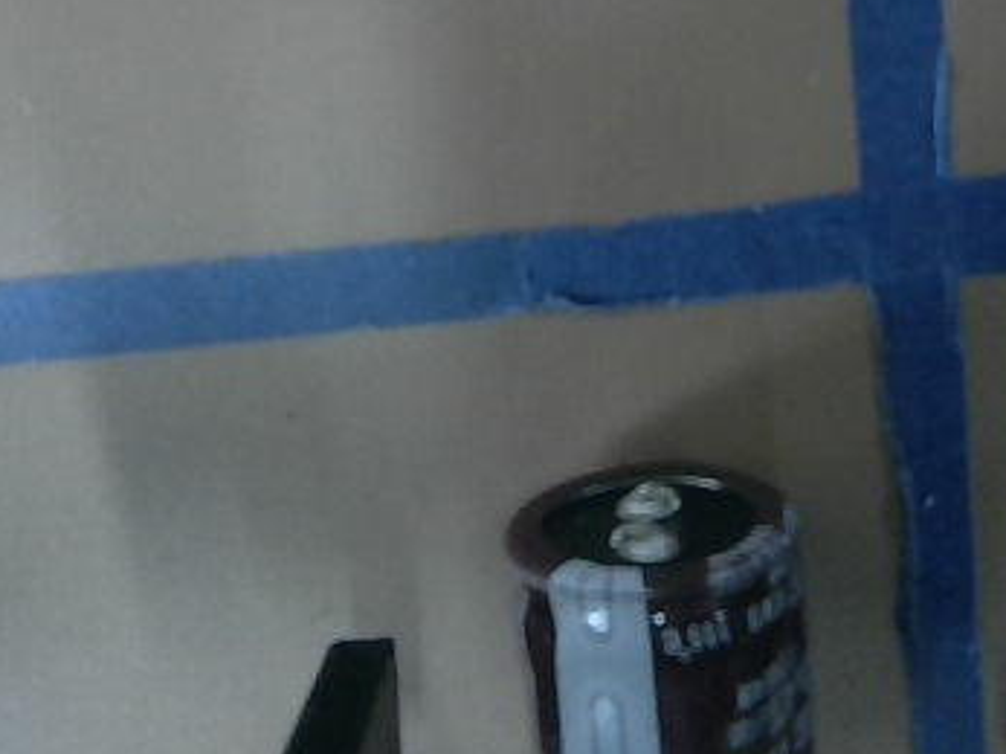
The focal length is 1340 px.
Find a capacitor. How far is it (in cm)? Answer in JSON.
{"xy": [662, 569], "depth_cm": 12.7}
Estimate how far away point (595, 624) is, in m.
0.127
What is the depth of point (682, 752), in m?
0.127
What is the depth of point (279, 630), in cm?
15.9
